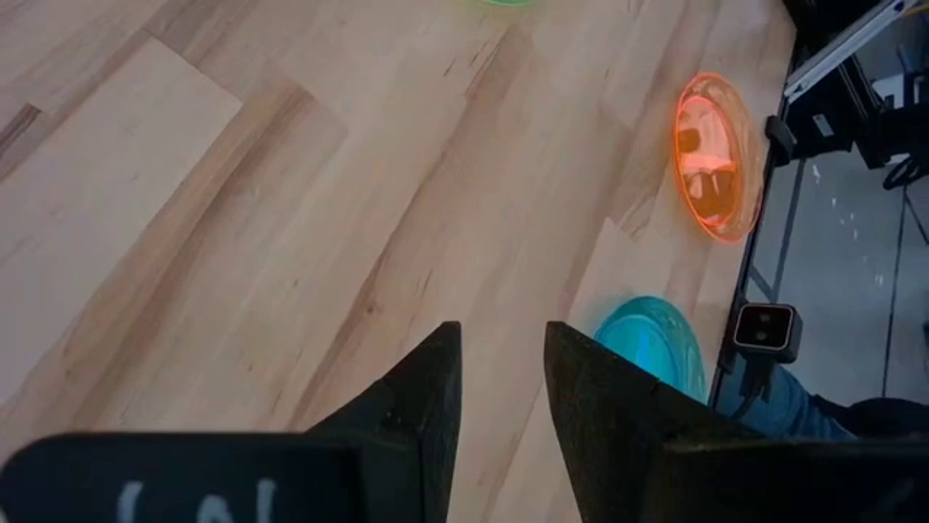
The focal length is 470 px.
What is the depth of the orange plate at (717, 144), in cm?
45.3
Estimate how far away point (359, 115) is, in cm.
24.7
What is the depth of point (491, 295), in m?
0.29
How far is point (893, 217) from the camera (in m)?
3.58
